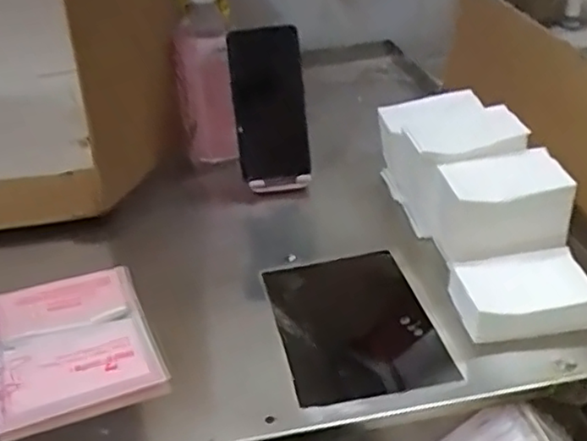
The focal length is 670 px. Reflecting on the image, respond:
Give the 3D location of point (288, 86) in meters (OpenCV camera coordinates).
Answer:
(-0.005, -0.146, 0.732)

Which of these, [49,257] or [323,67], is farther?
[323,67]

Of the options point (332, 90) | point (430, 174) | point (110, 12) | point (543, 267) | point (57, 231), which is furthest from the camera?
point (332, 90)

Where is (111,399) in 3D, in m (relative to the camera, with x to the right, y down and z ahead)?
(-0.132, 0.129, 0.485)

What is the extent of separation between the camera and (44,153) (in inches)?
29.93

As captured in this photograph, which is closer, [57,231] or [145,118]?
[145,118]

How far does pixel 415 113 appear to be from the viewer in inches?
27.12

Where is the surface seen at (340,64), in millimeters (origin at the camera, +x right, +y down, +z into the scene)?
(75, -248, 1065)

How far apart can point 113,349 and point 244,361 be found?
9.28 inches

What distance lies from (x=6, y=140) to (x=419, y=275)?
47.6 cm

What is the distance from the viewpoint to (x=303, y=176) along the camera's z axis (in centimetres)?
72.4

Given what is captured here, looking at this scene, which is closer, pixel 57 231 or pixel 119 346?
pixel 119 346

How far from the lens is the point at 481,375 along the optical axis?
0.500 meters

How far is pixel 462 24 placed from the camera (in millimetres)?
755

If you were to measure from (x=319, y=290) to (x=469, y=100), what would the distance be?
0.810 feet

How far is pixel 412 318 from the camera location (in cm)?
69.9

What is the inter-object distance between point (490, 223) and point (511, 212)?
0.78 inches

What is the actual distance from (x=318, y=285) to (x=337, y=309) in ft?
0.132

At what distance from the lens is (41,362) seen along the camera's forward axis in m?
0.501

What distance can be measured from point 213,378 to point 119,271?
0.608 feet

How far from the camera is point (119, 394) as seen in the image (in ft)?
1.596

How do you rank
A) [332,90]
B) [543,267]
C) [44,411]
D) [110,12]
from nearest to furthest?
[110,12], [44,411], [543,267], [332,90]

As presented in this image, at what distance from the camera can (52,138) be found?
2.431ft
